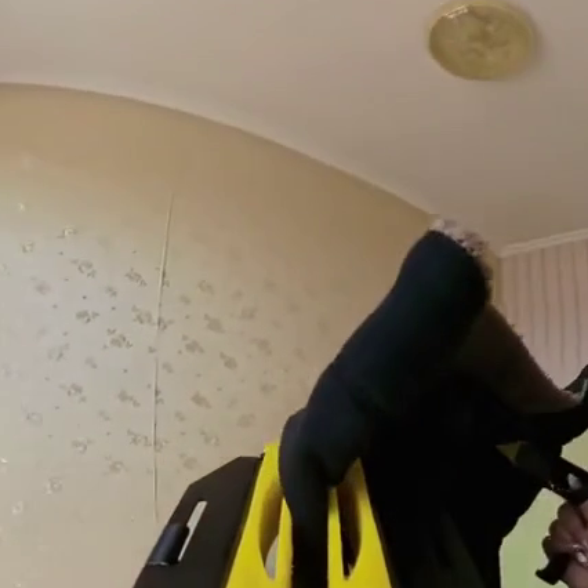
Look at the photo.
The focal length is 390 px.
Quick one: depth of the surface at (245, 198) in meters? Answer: 2.15
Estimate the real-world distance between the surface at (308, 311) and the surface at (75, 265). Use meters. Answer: 1.21
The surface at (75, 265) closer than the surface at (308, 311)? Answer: yes
